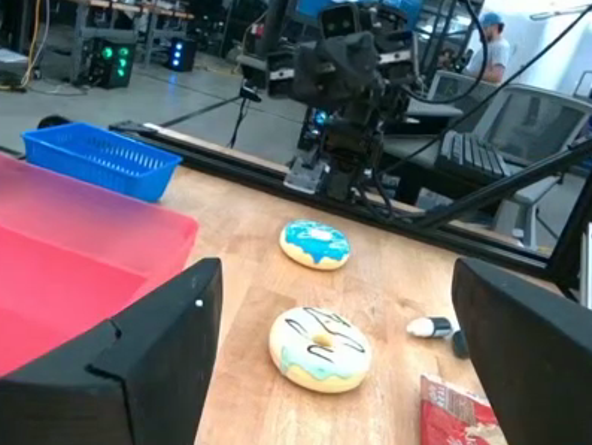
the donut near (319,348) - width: 0.079 metres.
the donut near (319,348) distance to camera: 0.368 metres.
